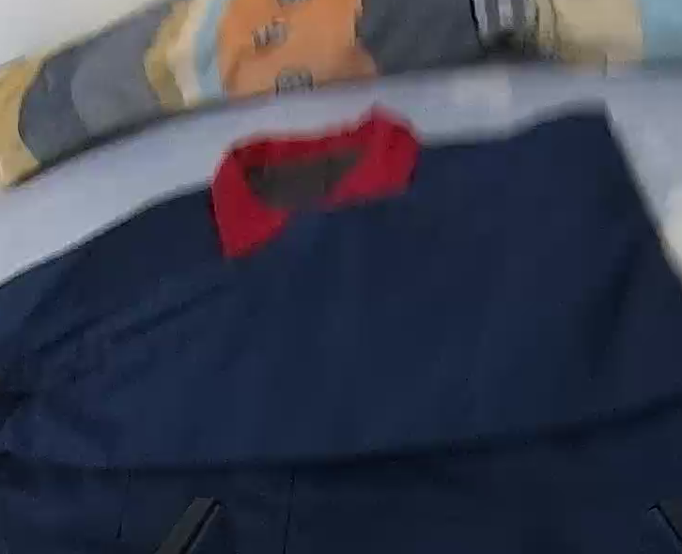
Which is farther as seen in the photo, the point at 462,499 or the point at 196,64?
the point at 196,64

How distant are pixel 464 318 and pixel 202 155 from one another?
388mm

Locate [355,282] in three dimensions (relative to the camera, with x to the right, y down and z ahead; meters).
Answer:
(0.009, 0.003, 0.364)

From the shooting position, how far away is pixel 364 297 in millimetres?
353

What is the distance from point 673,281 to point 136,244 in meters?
0.411

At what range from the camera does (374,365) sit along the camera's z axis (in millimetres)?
310

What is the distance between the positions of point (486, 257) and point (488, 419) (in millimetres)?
114

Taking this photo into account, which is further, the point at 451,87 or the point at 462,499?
the point at 451,87

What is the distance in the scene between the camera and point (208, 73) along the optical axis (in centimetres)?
63.1

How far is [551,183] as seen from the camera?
367 millimetres

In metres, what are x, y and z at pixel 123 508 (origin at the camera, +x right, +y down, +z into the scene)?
(-0.126, 0.123, 0.289)

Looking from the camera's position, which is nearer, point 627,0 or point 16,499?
point 16,499

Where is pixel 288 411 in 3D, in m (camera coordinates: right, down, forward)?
(-0.029, 0.071, 0.304)

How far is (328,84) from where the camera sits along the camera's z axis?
621 mm

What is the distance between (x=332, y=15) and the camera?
0.574 meters

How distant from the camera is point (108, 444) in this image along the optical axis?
0.326 m

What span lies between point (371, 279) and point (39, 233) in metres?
0.451

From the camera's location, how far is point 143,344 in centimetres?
38.1

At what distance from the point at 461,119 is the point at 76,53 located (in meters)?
0.534

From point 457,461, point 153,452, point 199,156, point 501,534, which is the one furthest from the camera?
point 199,156

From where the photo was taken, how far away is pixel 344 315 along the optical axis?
0.347 metres

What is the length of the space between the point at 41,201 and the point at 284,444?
56.7 cm

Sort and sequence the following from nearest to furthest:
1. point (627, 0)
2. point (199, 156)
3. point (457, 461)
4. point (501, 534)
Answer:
1. point (501, 534)
2. point (457, 461)
3. point (627, 0)
4. point (199, 156)
